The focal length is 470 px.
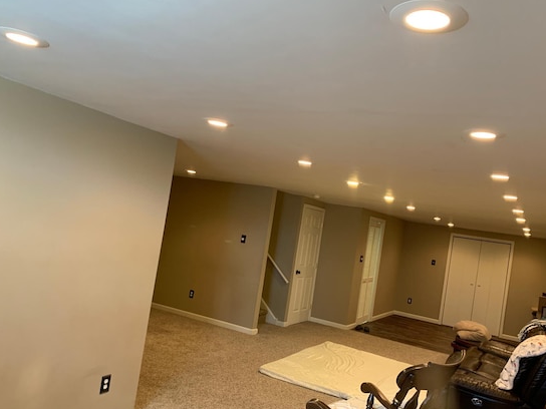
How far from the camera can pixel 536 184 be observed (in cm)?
323

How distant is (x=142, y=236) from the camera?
11.0 ft

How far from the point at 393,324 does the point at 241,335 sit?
13.3ft

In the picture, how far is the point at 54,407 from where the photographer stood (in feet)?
9.57

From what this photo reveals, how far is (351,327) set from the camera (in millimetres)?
8005

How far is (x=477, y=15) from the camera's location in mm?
1075

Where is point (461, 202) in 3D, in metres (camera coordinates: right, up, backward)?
(2.03, 0.02, -5.04)

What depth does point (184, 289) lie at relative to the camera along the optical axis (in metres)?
7.11

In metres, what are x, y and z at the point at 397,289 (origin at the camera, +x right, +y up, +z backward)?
(2.85, -1.94, -10.64)

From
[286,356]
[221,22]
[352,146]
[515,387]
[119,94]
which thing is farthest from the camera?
[286,356]

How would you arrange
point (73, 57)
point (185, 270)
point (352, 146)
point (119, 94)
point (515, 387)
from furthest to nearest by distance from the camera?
point (185, 270) → point (515, 387) → point (352, 146) → point (119, 94) → point (73, 57)

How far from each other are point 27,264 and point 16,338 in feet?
1.38

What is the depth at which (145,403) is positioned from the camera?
3.86 meters

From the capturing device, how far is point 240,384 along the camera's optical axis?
458 cm

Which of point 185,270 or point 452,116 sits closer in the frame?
point 452,116

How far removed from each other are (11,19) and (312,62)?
100 centimetres

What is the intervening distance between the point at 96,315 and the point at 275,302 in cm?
458

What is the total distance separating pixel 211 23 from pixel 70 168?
1.83m

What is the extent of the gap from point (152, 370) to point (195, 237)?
2.73 metres

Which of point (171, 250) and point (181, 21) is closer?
point (181, 21)

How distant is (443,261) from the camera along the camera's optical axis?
1025 centimetres

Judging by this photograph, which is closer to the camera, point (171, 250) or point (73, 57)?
point (73, 57)

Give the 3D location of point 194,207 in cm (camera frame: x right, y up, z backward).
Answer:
(-120, -4, -719)
